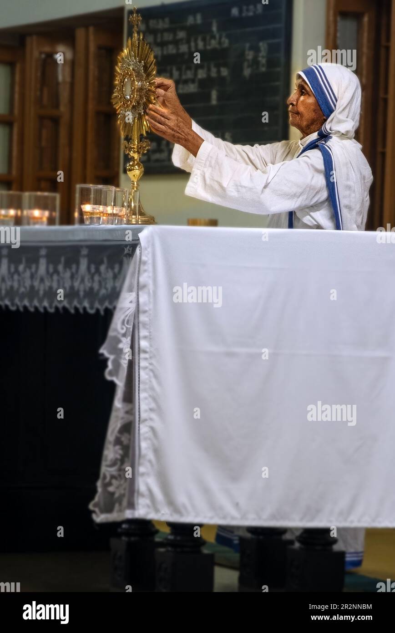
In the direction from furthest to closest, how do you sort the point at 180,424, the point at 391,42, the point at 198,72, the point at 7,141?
the point at 7,141 → the point at 198,72 → the point at 391,42 → the point at 180,424

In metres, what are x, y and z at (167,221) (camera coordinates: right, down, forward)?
(-0.19, -0.59, 11.66)

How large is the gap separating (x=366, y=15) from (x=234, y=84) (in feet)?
3.22

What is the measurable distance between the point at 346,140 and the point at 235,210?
5715mm

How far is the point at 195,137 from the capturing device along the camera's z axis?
200 inches

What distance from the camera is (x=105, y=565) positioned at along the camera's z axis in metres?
5.79

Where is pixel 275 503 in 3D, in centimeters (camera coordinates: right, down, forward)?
(19, 45, 448)

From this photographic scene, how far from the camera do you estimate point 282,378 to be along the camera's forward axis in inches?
176

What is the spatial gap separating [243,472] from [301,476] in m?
0.15

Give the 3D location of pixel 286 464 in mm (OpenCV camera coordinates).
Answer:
(215, 355, 4478)

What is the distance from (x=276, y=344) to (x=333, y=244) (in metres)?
0.29

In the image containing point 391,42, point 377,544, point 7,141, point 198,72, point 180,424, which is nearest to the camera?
point 180,424

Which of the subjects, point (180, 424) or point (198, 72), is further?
point (198, 72)

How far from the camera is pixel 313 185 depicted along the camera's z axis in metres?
4.96

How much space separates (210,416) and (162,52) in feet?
24.5

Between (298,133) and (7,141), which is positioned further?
(7,141)

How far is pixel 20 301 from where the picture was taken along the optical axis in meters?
5.66

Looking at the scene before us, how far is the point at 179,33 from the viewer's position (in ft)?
37.6

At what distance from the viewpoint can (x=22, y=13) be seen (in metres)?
13.3

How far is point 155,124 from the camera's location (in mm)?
5023

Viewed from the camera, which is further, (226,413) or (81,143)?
(81,143)

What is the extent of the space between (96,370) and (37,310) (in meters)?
0.41

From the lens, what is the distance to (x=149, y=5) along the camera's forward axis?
465 inches
